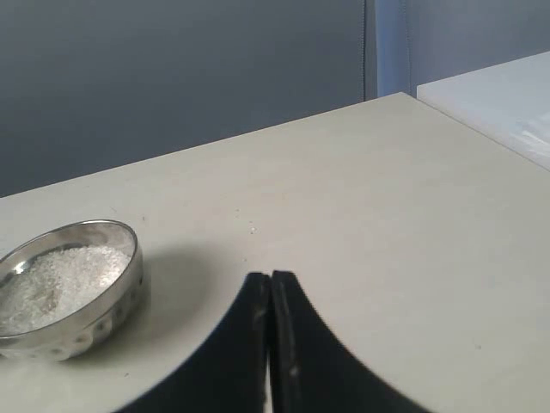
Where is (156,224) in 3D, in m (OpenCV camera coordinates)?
(-0.141, 0.043, 0.512)

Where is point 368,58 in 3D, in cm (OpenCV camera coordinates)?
(21.9, -30.0, 98.4)

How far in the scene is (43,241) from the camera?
1.341 ft

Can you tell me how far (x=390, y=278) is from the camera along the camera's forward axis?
0.371 metres

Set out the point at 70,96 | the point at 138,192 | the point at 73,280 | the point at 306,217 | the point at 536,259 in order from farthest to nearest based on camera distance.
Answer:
the point at 70,96, the point at 138,192, the point at 306,217, the point at 73,280, the point at 536,259

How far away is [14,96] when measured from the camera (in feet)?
2.627

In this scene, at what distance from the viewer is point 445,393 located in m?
0.278

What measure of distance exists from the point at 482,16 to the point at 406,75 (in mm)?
201

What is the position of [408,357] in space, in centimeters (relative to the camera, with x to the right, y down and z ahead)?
(9.6, 12.0, 30.5)

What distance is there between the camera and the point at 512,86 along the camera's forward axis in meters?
0.639

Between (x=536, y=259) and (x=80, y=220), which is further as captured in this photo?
(x=80, y=220)

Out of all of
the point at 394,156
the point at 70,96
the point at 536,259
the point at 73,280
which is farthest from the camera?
the point at 70,96

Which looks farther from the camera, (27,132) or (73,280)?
(27,132)

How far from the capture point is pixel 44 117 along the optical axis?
0.831m

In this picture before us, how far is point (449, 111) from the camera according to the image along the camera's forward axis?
2.070 feet

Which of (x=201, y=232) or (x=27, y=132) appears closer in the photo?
(x=201, y=232)

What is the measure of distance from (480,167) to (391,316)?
0.242 meters

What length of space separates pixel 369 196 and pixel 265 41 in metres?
0.534

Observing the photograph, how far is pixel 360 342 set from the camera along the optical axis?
32.2 centimetres

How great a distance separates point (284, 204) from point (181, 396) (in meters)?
0.437

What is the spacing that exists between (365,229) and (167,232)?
0.741 ft

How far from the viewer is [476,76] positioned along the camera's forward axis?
2.284 feet

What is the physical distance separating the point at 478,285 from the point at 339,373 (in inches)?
12.66
